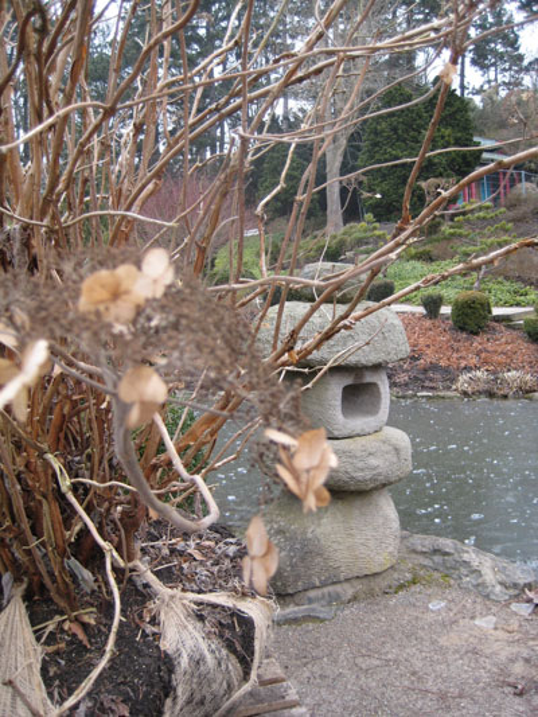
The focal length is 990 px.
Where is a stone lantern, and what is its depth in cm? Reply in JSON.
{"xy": [354, 447], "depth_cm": 333.6}
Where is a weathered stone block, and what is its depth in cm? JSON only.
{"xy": [353, 341], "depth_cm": 329.5}
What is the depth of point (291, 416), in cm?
114.0
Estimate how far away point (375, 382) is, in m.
3.552
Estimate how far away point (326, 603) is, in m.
3.213
